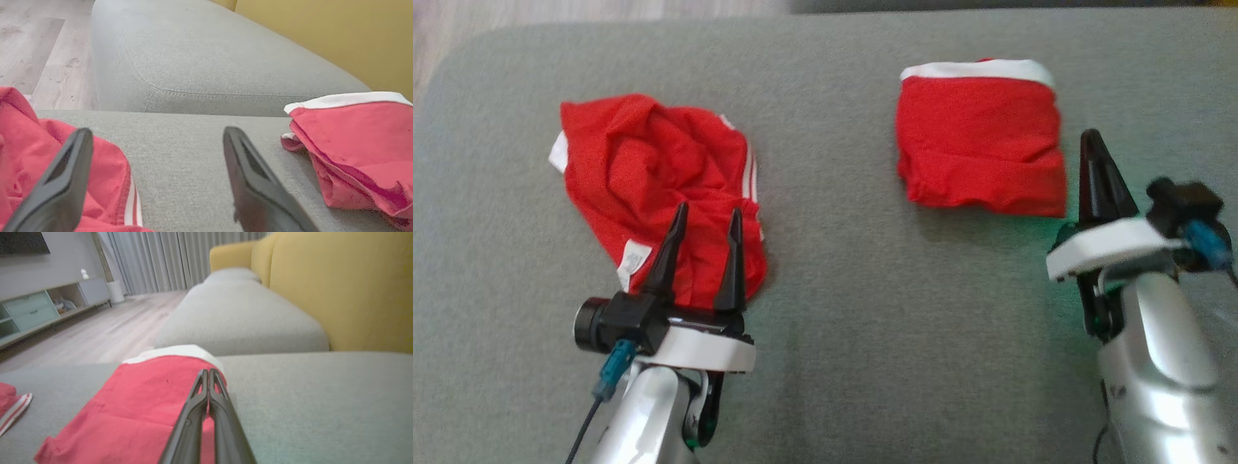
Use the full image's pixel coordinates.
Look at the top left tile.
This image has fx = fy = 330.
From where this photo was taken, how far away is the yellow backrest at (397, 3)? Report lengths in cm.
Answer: About 79.5 cm from the camera.
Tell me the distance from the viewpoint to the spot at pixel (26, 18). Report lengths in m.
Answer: Approximately 1.915 m.
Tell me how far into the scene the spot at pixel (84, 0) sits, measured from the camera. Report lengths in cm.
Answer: 269.8 cm or so.
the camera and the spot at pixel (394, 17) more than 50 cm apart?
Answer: yes
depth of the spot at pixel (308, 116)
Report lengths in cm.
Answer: I'd estimate 32.4 cm.
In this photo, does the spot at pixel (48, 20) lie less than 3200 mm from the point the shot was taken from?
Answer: yes
